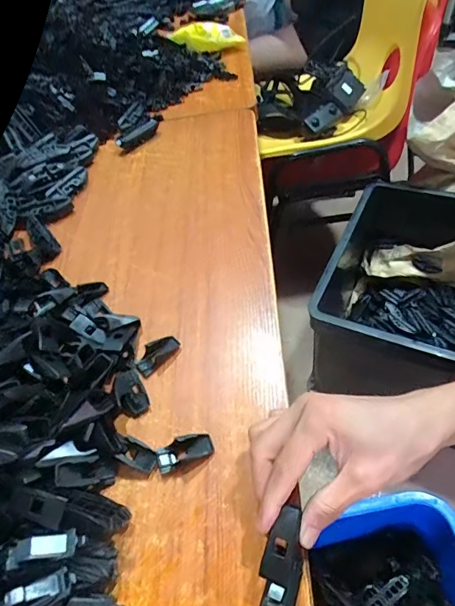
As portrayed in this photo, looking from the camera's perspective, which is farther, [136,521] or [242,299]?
[242,299]

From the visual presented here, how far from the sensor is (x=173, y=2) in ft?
3.312

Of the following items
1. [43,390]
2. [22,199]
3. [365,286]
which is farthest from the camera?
[365,286]

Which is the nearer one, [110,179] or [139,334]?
[139,334]

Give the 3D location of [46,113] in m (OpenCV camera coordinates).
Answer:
(-0.268, -0.280, 0.619)

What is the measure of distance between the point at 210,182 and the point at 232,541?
0.400 meters

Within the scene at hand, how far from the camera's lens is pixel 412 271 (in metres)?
0.981

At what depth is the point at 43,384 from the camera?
1.099 feet

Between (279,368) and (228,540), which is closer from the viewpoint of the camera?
(228,540)

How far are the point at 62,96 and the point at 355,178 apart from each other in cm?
63.0

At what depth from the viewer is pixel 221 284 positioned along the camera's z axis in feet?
1.389

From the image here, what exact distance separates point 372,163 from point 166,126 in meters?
0.492

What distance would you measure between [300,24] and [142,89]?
816 mm

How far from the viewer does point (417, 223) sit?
0.946m

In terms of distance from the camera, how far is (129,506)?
0.298 meters

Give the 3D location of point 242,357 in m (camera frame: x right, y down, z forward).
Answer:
(0.013, 0.047, 0.363)

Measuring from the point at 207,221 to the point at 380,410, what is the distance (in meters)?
0.310

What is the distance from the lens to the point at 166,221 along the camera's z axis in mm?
498

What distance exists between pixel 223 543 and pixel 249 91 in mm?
633

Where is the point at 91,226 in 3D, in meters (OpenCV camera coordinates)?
(-0.166, -0.093, 0.513)

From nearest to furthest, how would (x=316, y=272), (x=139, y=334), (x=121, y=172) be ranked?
(x=139, y=334) → (x=121, y=172) → (x=316, y=272)

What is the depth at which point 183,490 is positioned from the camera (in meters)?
0.300

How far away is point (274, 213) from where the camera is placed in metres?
1.088
